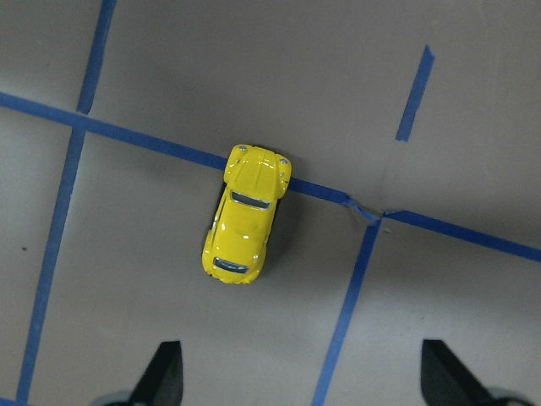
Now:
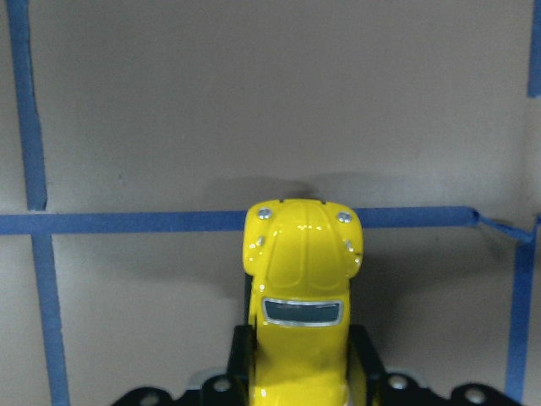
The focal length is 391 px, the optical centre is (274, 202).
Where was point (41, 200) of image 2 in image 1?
[87, 108]
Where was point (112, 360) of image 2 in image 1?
[97, 224]
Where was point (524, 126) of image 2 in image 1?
[389, 155]
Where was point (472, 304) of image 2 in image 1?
[332, 253]
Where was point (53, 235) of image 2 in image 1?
[87, 132]
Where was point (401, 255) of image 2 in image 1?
[298, 210]
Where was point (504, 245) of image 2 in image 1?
[360, 222]
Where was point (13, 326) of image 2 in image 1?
[39, 183]
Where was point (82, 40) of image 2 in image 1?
[146, 19]
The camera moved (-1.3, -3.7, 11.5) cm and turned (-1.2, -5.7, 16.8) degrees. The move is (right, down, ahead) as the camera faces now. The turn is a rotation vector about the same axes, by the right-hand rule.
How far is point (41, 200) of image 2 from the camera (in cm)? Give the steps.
Match in image 1: (87, 108)
Lens distortion: small
Without the rotation = (87, 108) rotated by (1.2, 5.7, -16.8) degrees = (112, 154)
Disparity in x = 112 - 41 = 71 px
Pixels from centre = 112 - 274 = -162 px
Depth = (focal length * move right - pixels from centre * move ahead) / disparity = (391 * (-1.3) - (-162) * 11.5) / 71 = (-508.3 - (-1863)) / 71 = 1354.7 / 71 = 19.1 cm
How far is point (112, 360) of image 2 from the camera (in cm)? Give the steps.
Match in image 1: (97, 224)
Lens distortion: small
Without the rotation = (97, 224) rotated by (1.2, 5.7, -16.8) degrees = (154, 258)
Disparity in y = 258 - 360 = -102 px
Pixels from centre = 258 - 202 = 56 px
Depth = (focal length * move down - pixels from centre * move ahead) / disparity = (391 * (-3.7) - 56 * 11.5) / (-102) = (-1446.7 - 644) / (-102) = -2090.7 / (-102) = 20.5 cm
